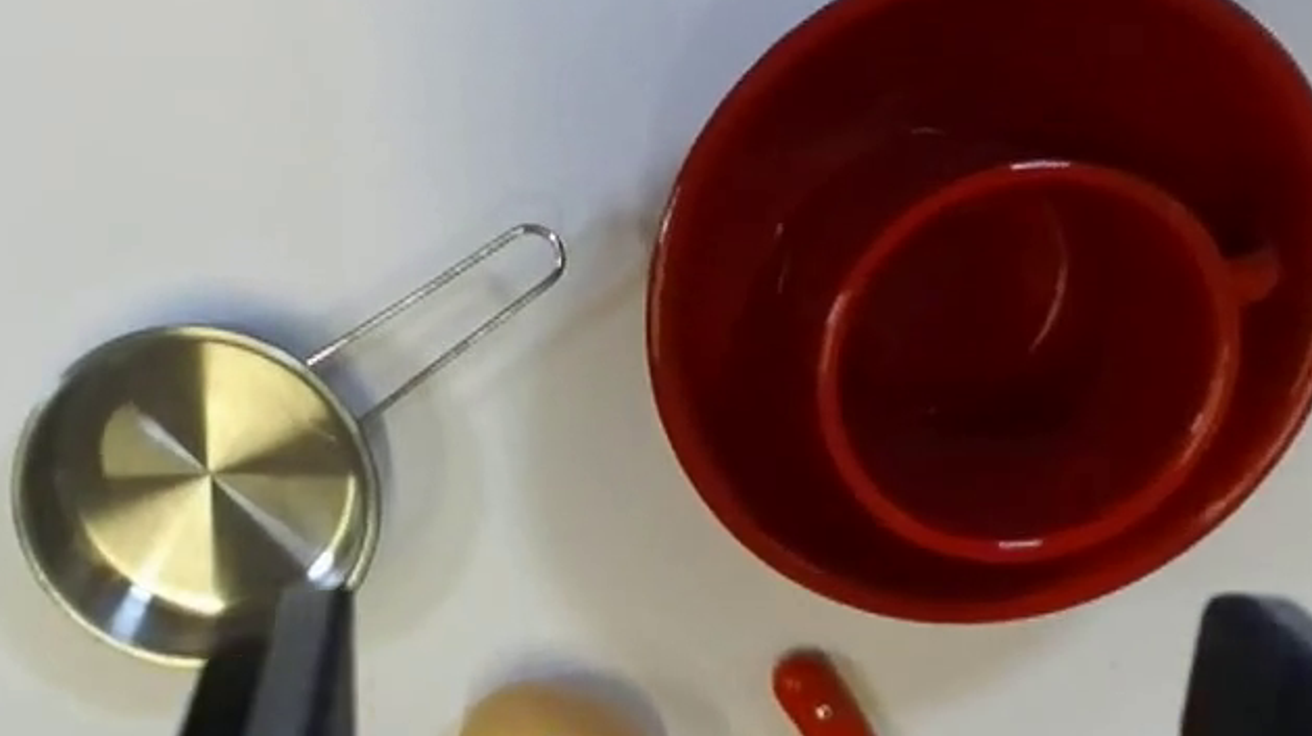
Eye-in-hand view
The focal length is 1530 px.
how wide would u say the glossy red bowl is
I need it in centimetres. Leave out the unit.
16.2
